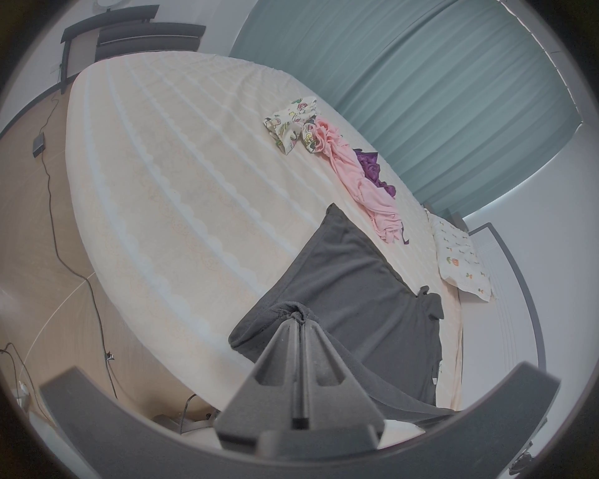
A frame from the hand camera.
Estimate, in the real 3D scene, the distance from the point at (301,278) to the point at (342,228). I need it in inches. Around 5.8 inches.
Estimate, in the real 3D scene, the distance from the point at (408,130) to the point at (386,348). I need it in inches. Around 63.2 inches.
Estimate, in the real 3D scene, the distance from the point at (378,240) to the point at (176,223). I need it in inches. Around 17.2 inches.
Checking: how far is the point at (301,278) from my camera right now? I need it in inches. It's 8.8 inches away.
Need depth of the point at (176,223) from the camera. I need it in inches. It's 6.5 inches away.
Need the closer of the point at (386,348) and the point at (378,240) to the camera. The point at (386,348) is closer to the camera.
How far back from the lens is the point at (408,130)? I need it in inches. It's about 41.9 inches away.
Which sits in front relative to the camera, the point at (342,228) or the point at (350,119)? I'd say the point at (342,228).
